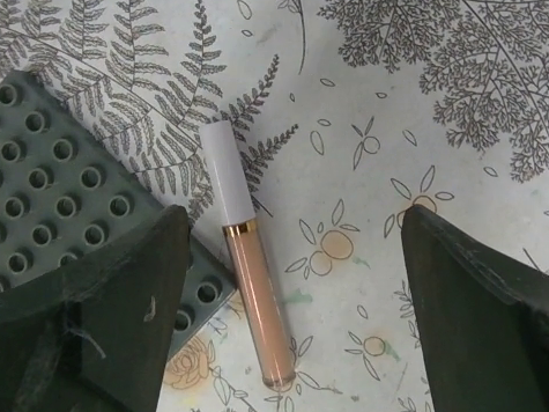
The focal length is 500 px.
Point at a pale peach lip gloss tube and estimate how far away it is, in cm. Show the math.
Location: (247, 255)
Endpoints: (211, 123), (283, 387)
Apparent size = sqrt((283 - 211)^2 + (387 - 123)^2) = 274 px
Actual size ≈ 10.7 cm
Depth = focal length * actual size / apparent size = 500 * 10.7 / 274 = 19.5 cm
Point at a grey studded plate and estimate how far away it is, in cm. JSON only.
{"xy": [23, 201], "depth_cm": 20.2}
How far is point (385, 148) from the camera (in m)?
0.19
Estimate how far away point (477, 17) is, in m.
0.19
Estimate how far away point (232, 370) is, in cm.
20.6
